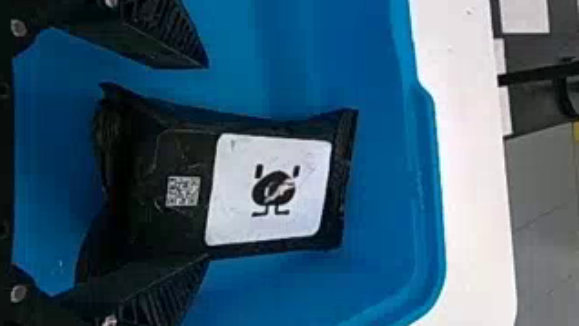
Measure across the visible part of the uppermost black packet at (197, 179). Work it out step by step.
Physical size ≈ 12.5 cm
Endpoints: (100, 169), (345, 195)
Size in the image = √((345 − 100)² + (195 − 169)²) = 246 px
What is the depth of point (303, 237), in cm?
22.0
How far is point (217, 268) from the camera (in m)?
0.223
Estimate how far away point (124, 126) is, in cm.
16.7
